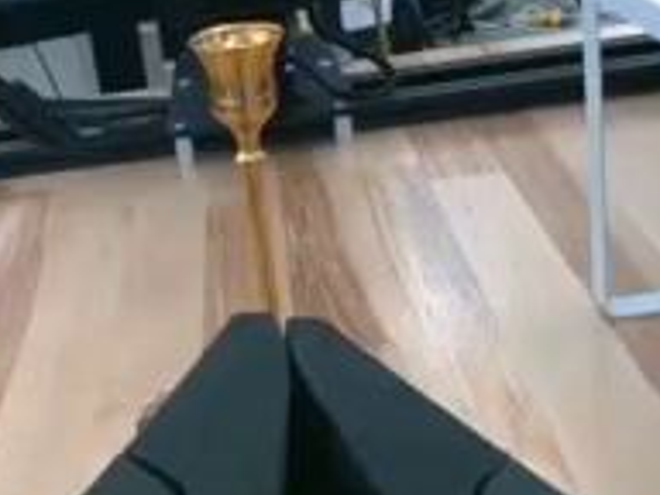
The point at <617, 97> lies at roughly 77.3 cm from the camera.
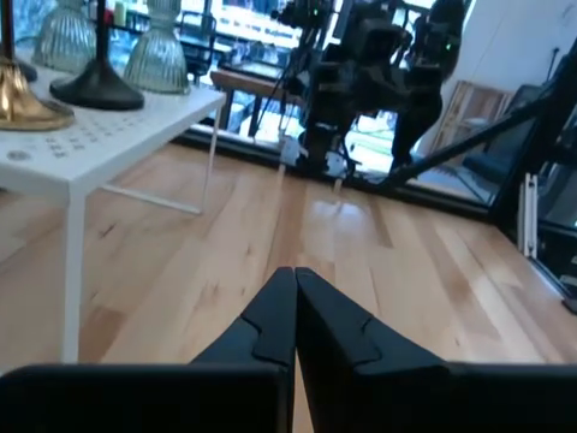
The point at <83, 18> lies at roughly 38.7 cm from the camera.
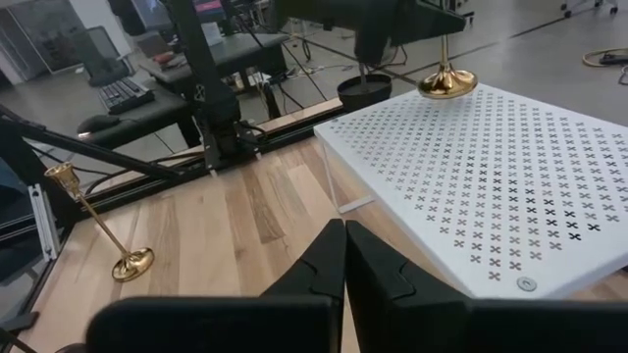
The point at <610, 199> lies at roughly 22.3 cm from the camera.
